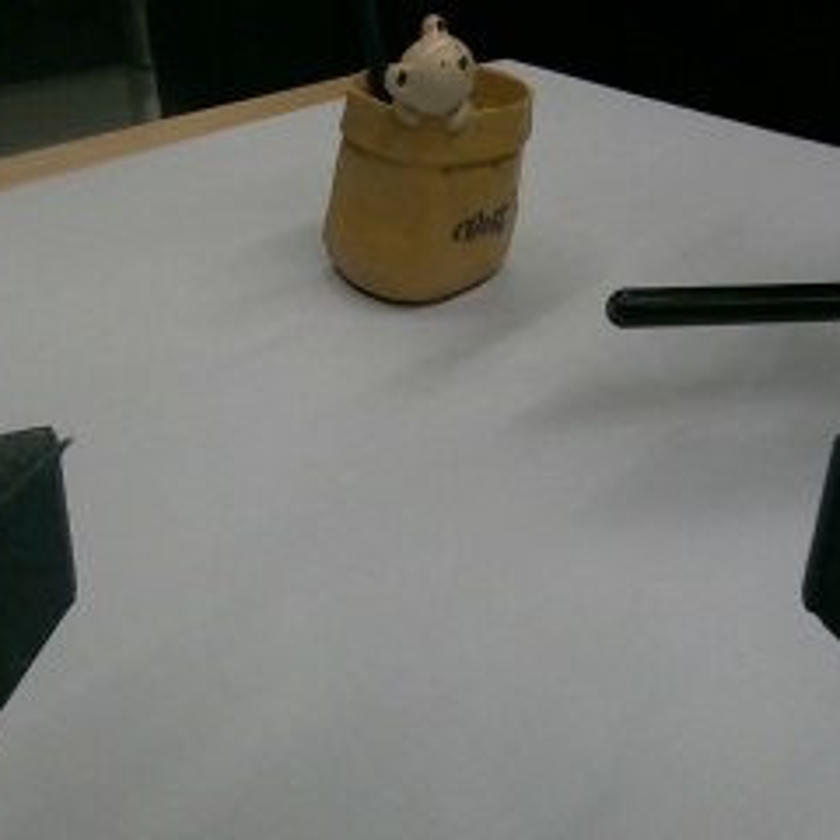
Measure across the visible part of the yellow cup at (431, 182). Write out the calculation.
Actual size ≈ 7.4 cm
Edges: (337, 167), (517, 197)
Size in pixels = √((517 − 337)² + (197 − 167)²) = 182 px
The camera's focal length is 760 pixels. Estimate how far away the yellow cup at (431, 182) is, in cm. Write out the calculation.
Distance from the camera = focal length × actual size / size in pixels = 760 × 7.4 / 182 = 30.9 cm
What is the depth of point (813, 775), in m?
0.167
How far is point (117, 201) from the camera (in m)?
0.392
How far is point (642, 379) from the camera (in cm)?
28.3
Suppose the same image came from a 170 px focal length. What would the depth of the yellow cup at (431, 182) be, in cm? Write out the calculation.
Distance from the camera = focal length × actual size / size in pixels = 170 × 7.4 / 182 = 6.9 cm
